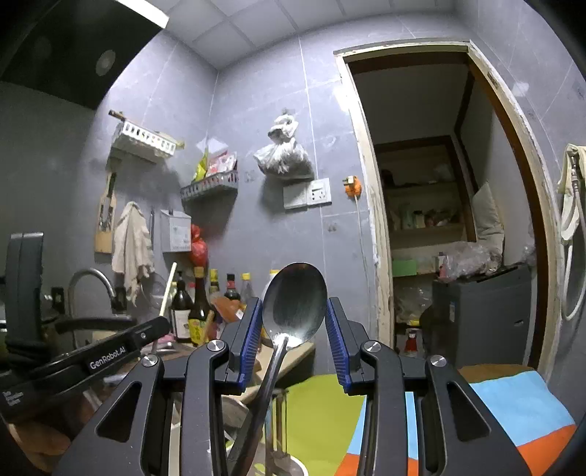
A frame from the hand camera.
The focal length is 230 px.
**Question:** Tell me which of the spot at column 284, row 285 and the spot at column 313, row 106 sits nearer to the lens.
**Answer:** The spot at column 284, row 285.

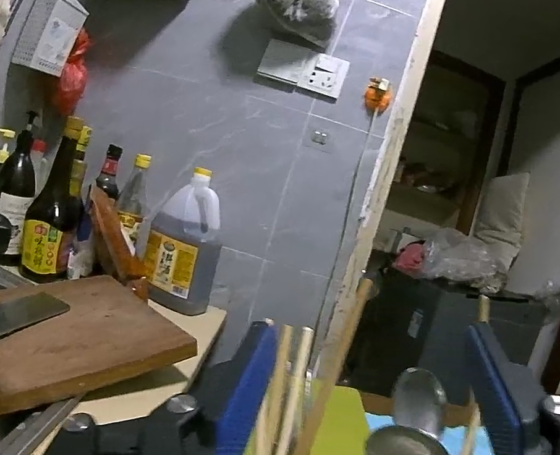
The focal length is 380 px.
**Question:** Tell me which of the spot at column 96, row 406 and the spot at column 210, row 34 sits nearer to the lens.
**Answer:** The spot at column 96, row 406.

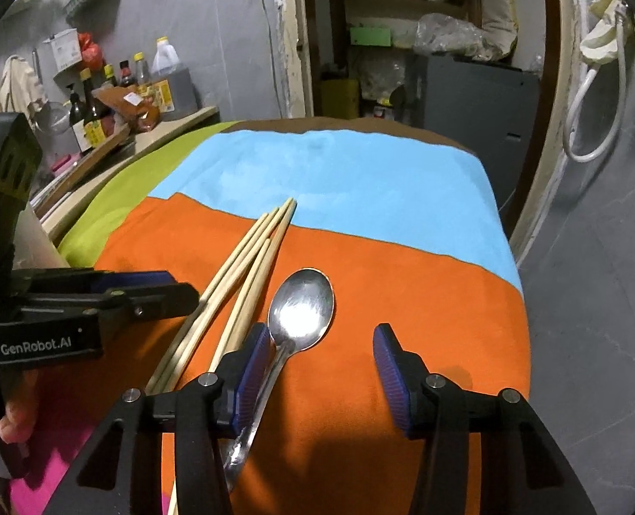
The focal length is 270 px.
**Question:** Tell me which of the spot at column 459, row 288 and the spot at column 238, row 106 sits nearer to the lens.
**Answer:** The spot at column 459, row 288.

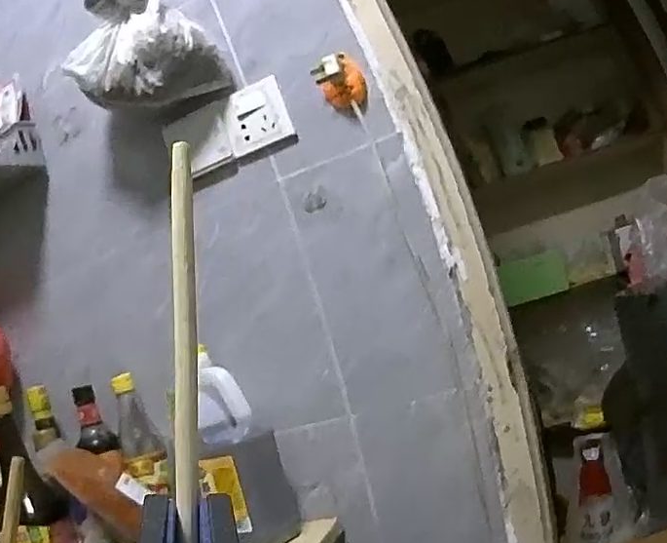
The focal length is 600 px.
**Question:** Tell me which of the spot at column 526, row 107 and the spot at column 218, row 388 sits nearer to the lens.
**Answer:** The spot at column 218, row 388.

